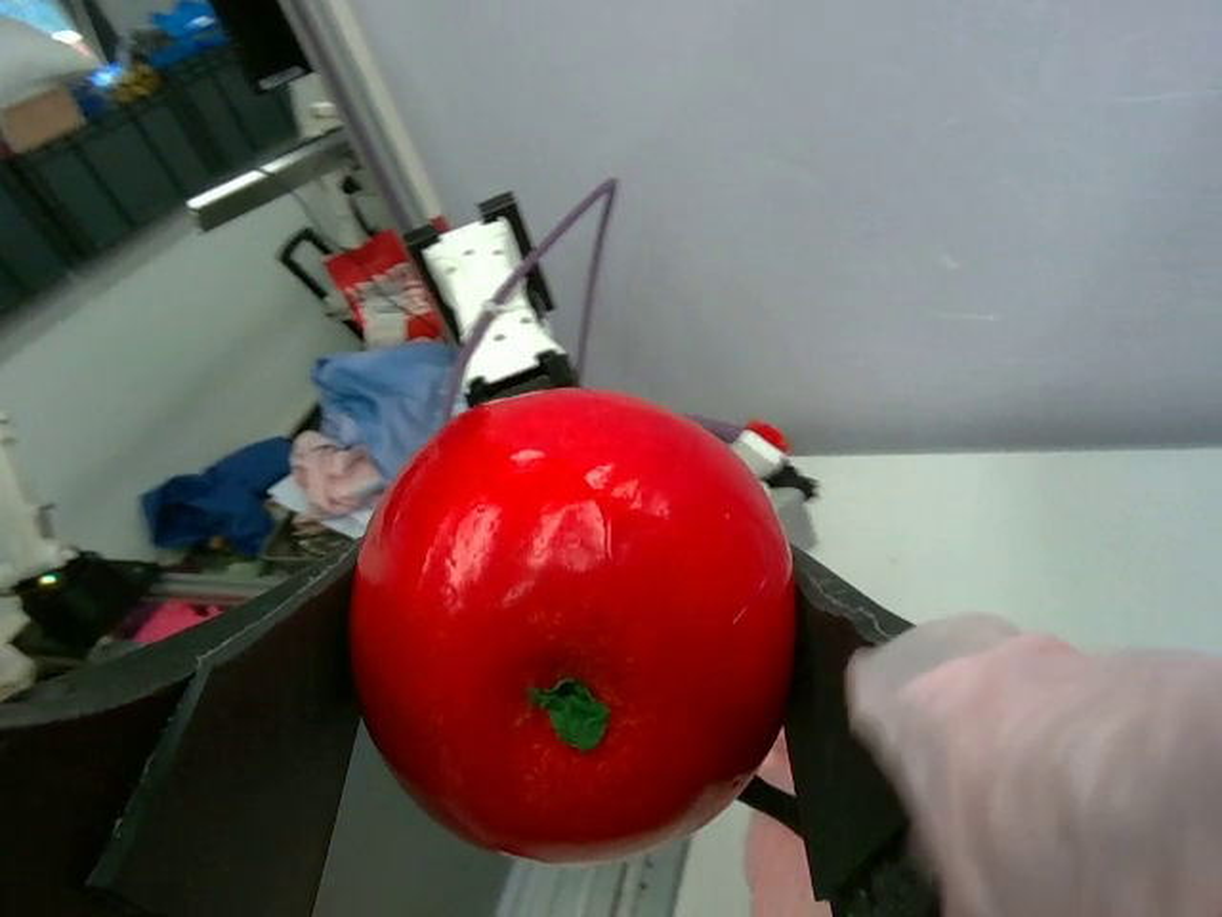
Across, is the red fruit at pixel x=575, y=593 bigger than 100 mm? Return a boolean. False
